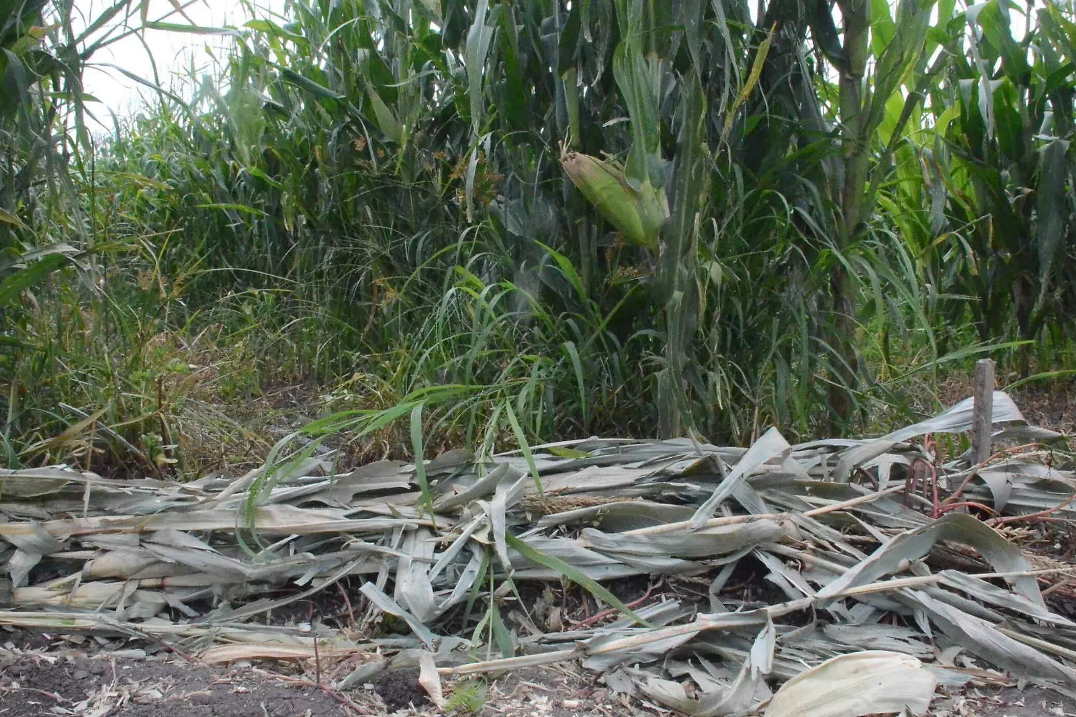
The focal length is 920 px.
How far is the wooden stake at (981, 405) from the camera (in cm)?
165.5
